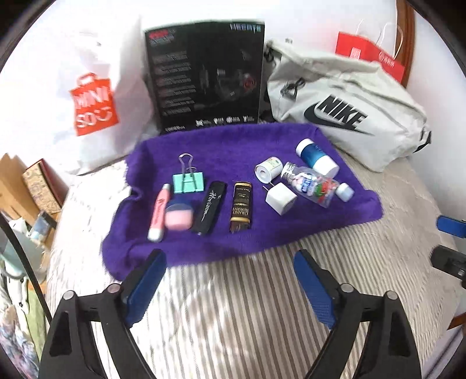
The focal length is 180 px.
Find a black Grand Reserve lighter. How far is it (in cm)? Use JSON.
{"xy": [240, 221], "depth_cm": 21.1}
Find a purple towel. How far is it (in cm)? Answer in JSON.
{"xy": [227, 153], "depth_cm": 29.9}
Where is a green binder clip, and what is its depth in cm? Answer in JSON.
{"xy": [185, 182], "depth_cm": 24.3}
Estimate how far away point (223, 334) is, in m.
0.15
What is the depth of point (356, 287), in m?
0.17
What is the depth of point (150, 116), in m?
0.30
